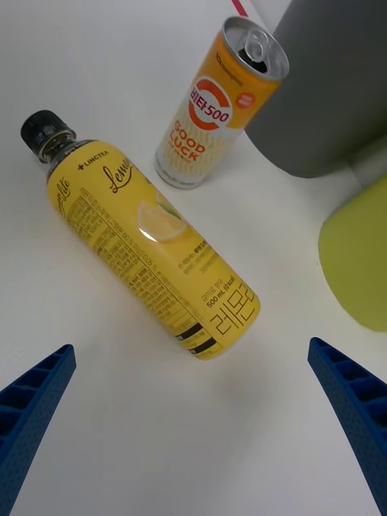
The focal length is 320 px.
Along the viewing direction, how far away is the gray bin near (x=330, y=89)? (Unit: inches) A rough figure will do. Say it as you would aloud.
Eleven inches.
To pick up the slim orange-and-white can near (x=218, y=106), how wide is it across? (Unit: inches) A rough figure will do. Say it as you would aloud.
Two inches.
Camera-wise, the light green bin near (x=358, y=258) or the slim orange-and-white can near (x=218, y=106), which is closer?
The slim orange-and-white can.
